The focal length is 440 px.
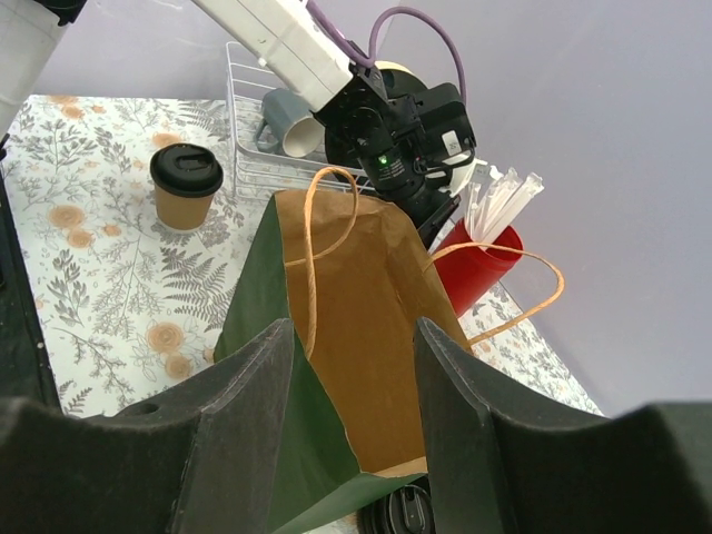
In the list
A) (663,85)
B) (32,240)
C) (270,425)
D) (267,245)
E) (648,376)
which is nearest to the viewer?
(270,425)

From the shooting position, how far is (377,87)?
400 mm

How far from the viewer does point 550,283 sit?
0.78 meters

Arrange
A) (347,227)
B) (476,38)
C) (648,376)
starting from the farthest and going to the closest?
(476,38), (648,376), (347,227)

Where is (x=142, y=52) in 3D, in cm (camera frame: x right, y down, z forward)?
(-36.5, -37.4, 73.9)

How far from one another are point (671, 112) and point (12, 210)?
0.88 meters

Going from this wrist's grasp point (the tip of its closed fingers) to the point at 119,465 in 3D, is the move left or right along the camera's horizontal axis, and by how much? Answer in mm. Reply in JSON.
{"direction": "left", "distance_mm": 25}

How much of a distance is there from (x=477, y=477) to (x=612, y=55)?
0.76 meters

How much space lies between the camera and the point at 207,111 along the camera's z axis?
0.80 meters

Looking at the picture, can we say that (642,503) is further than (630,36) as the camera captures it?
No

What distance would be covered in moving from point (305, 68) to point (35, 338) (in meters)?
0.40

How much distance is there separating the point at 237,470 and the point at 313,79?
35.3cm

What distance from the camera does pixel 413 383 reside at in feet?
1.25

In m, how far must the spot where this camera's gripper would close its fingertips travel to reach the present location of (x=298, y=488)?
0.19

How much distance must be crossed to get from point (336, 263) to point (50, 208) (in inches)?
15.71

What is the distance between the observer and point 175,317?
0.53m

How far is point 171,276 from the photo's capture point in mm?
567

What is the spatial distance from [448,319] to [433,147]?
0.20m

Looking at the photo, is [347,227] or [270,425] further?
[347,227]

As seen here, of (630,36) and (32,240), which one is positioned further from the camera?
(630,36)

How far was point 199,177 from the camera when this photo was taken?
54.5cm

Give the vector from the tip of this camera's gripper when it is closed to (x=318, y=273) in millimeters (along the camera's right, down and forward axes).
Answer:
(-37, -18, 298)

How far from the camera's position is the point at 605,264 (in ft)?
2.29

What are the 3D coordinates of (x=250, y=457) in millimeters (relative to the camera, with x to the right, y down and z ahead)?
(-22, 39, 90)

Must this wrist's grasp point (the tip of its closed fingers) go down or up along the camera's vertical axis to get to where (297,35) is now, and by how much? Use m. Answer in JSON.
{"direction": "up", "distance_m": 0.207}

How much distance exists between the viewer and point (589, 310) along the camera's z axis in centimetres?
73.2

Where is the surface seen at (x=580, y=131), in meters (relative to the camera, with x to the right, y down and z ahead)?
(0.359, -0.225, 0.695)
